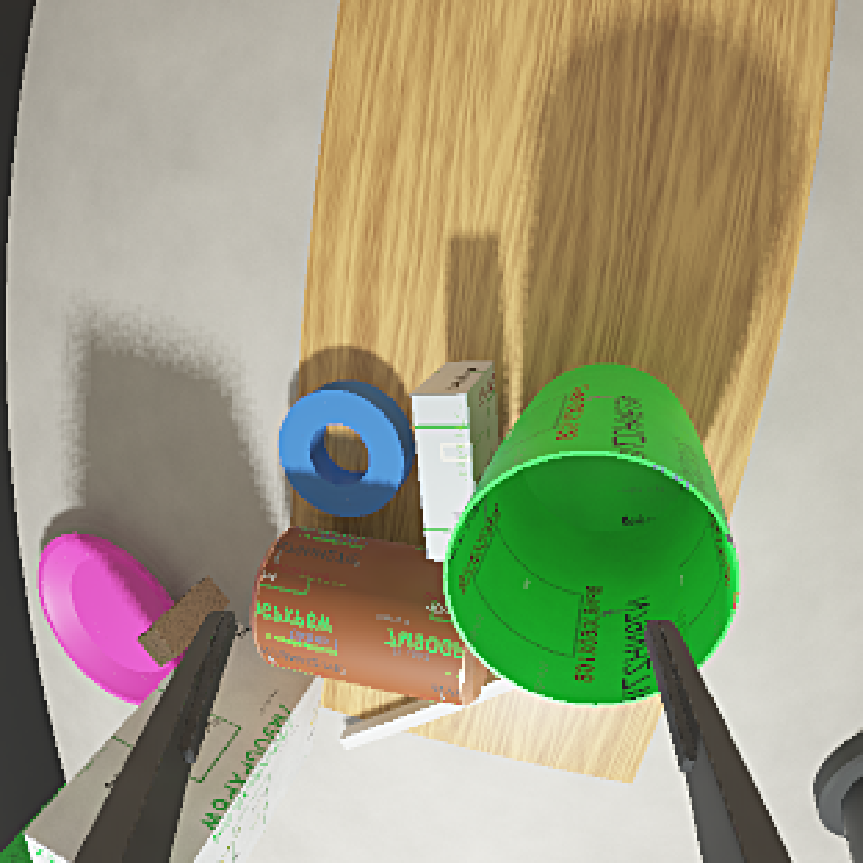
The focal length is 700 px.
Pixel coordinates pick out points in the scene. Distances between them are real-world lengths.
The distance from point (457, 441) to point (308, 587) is 10.3 centimeters.
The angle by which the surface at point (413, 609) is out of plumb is 47°.
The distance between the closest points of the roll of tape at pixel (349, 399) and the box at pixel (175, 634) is 10.6 centimeters.
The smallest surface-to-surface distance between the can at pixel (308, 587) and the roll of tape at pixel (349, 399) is 0.8 centimeters.
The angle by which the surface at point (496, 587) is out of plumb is 1°.
